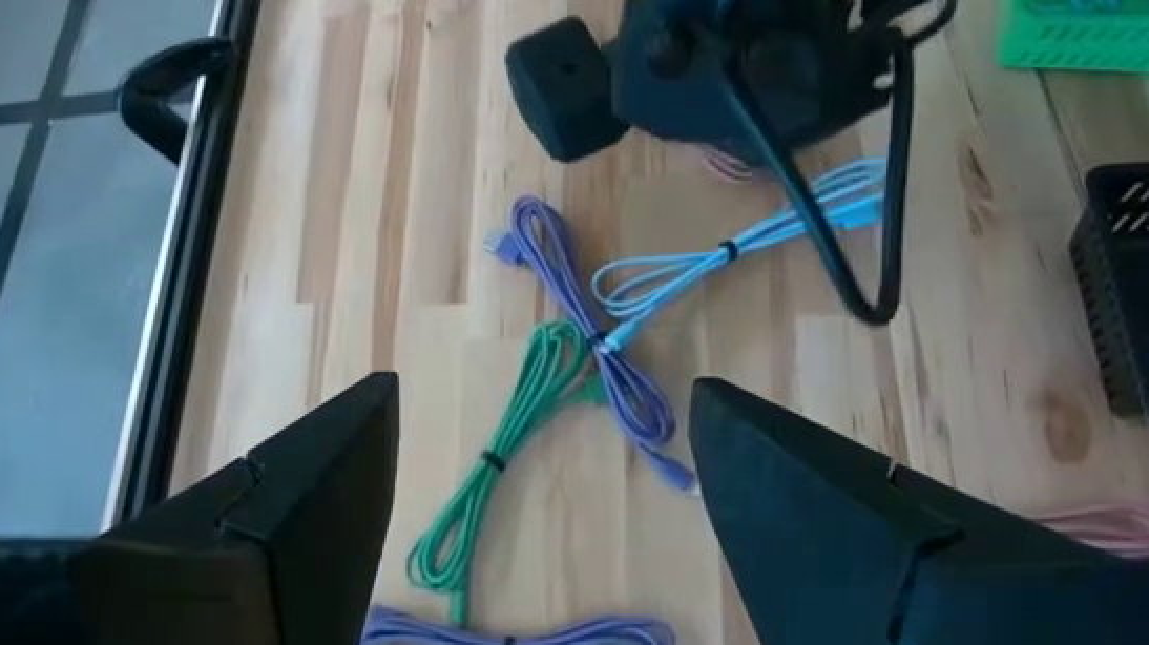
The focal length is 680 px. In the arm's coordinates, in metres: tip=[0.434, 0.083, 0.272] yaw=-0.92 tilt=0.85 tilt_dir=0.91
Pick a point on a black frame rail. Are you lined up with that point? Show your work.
Black frame rail: at (190, 232)
Going straight down, the gripper lands at: (659, 567)
Error right in the image ~ -0.293 m
Error up in the image ~ 0.224 m
Image right, in the arm's axes = (cos(yaw), sin(yaw)) = (cos(-0.92), sin(-0.92)) = (0.606, -0.796)
Image up, in the arm's axes = (-sin(yaw), cos(yaw)) = (0.796, 0.606)
Move = error right * image right + error up * image up = -0.293 * (0.606, -0.796) + 0.224 * (0.796, 0.606) = (0.001, 0.369) m
New position = tip + move = (0.434, 0.083) + (0.001, 0.369) = (0.435, 0.452) m
Length of the move = sqrt(0.001**2 + 0.369**2) = 0.369 m
Lined up (within 0.02 m)? 0.369 >= 0.02, so no
